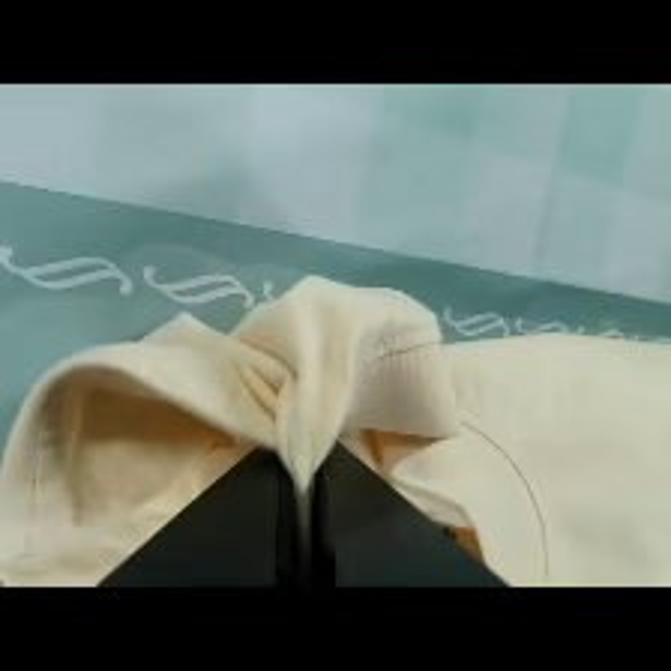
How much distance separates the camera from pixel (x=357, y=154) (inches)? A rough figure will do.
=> 8 inches.
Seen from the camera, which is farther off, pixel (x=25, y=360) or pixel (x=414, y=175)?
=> Pixel (x=414, y=175).
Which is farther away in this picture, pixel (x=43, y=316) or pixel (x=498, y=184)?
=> Pixel (x=498, y=184).
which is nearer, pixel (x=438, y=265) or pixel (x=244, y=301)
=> Pixel (x=244, y=301).
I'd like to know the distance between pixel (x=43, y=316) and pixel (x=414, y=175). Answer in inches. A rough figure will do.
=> 5 inches.
